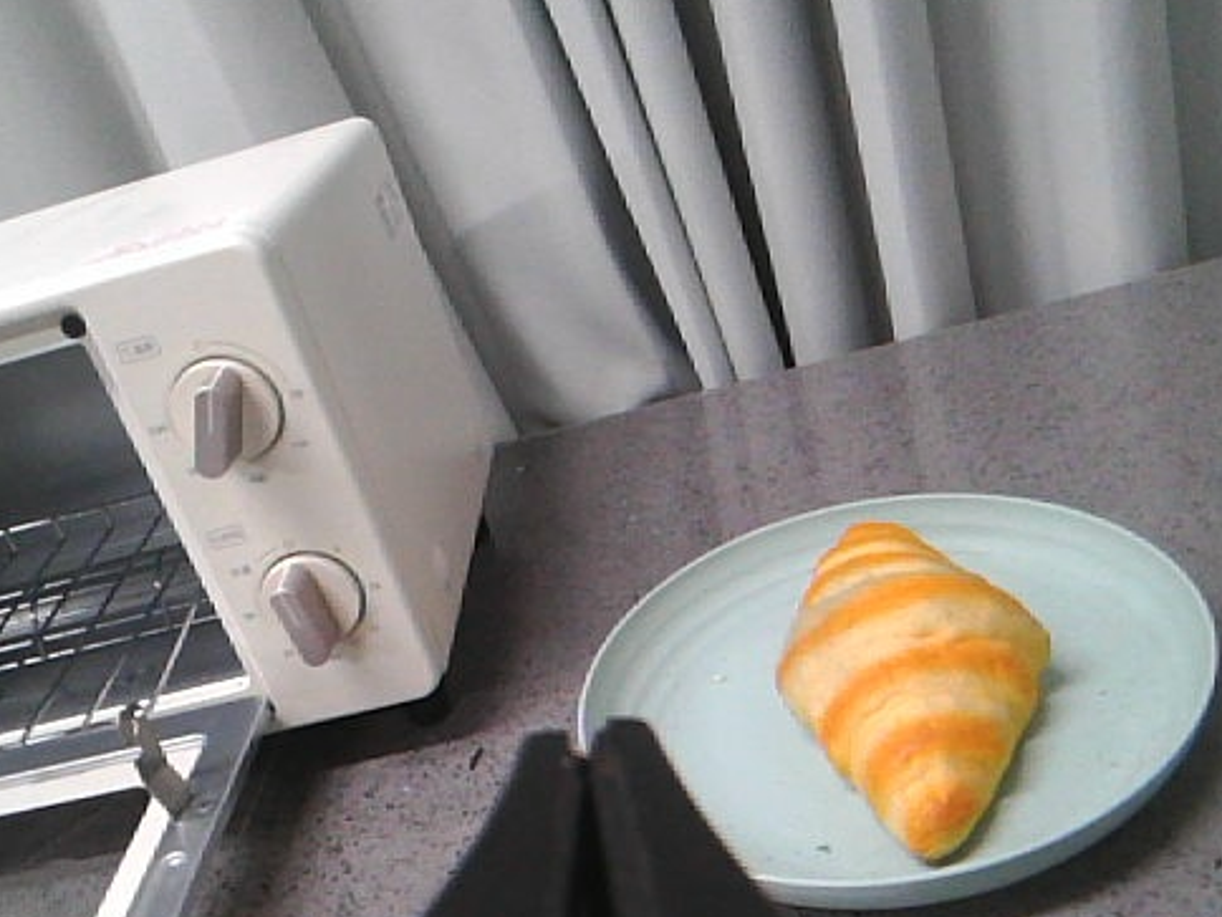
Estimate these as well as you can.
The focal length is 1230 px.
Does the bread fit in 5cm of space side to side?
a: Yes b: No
b: No
